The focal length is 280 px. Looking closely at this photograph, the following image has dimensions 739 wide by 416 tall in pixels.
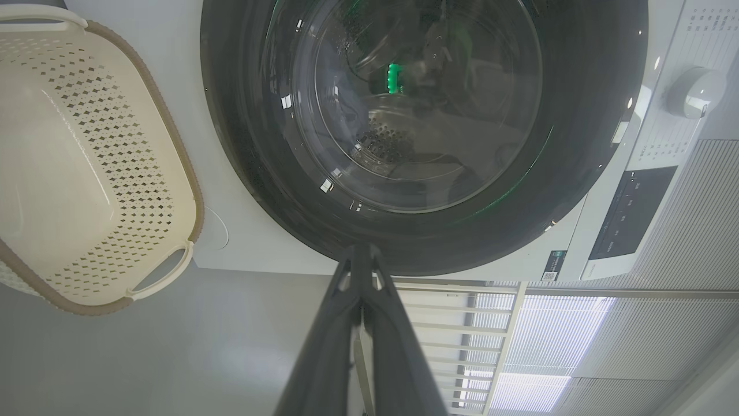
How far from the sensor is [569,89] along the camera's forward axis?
0.918 ft

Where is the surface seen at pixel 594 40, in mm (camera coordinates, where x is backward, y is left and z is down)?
(-248, -205, -147)

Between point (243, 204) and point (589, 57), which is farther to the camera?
point (243, 204)

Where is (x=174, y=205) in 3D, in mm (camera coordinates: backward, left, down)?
(-414, 291, 7)

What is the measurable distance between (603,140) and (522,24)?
14.5cm

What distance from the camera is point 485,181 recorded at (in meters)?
0.358

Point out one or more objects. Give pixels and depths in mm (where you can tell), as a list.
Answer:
- knob (695, 93)
- cream basket (81, 168): 373 mm

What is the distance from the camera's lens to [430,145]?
0.369 m

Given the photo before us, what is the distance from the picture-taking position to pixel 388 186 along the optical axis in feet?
1.314

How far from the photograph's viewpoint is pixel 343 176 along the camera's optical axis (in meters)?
0.394

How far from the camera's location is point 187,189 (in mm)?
407

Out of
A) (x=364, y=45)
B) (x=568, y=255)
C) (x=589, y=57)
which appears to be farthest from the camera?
(x=568, y=255)

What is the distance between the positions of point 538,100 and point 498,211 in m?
0.139

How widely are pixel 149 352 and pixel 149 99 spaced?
401mm

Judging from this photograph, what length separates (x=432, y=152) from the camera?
371 millimetres

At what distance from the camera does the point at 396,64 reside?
1.084 ft

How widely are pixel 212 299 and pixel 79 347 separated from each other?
0.832 ft

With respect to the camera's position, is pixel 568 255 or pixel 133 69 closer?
pixel 133 69
